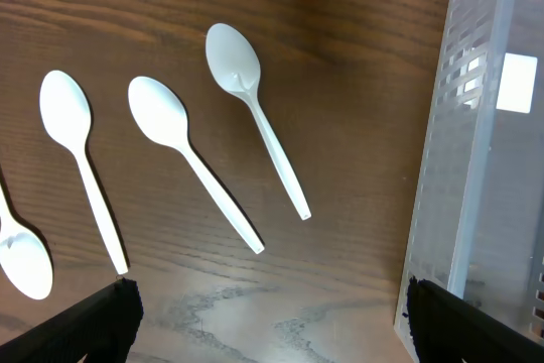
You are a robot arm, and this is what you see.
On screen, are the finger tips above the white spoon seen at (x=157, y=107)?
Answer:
No.
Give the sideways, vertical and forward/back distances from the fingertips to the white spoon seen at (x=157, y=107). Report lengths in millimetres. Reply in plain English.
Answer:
88 mm to the left, 12 mm up and 184 mm forward, relative to the hand.
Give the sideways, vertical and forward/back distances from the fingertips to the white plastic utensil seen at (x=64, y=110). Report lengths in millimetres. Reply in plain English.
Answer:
161 mm to the left, 11 mm up and 182 mm forward, relative to the hand.
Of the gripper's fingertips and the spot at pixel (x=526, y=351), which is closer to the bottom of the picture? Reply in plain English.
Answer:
The spot at pixel (x=526, y=351) is closer to the bottom edge than the gripper's fingertips.
